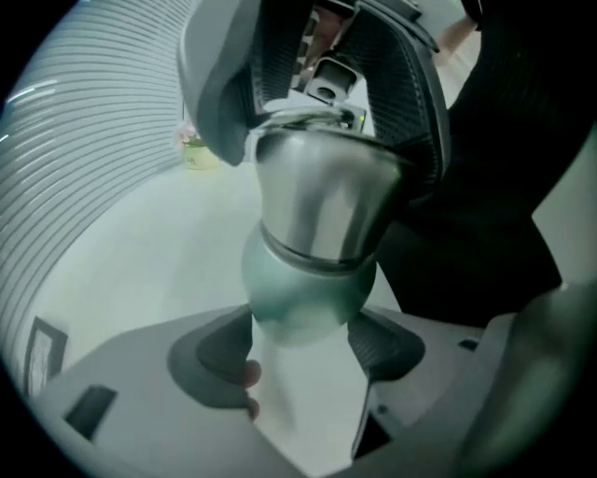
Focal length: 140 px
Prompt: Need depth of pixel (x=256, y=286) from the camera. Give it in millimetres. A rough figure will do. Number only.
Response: 75

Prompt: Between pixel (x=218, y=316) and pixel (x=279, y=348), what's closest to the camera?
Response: pixel (x=218, y=316)

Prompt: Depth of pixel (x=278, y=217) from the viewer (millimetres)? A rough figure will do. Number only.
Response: 60

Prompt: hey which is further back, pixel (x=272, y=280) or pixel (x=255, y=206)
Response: pixel (x=255, y=206)

